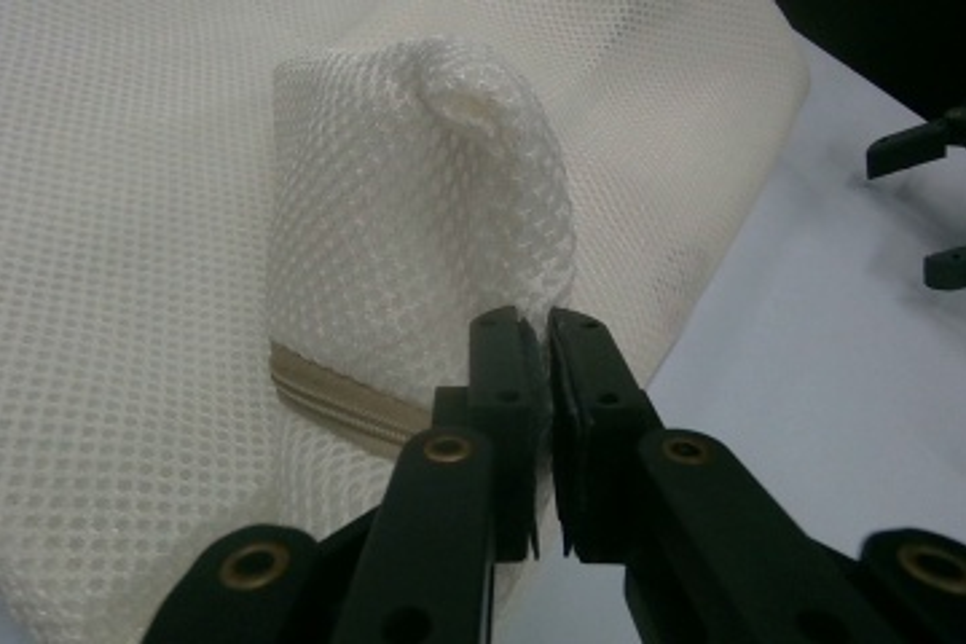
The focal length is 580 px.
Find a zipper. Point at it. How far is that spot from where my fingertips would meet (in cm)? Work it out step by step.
Where the fingertips would meet: pixel (527, 361), depth: about 11.4 cm
Zipper: pixel (326, 395), depth: about 15.0 cm
Forward = object depth - fingertip depth = 15.0 - 11.4 = 3.6 cm
Right of the fingertips: about -4.9 cm
Down from the fingertips: about 1.1 cm
Distance = sqrt(forward^2 + right^2 + down^2) = sqrt(3.6^2 + (-4.9)^2 + 1.1^2) = 6.2 cm
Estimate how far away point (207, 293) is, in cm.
17.2
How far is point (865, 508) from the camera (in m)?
0.214
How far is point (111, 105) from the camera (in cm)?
19.8
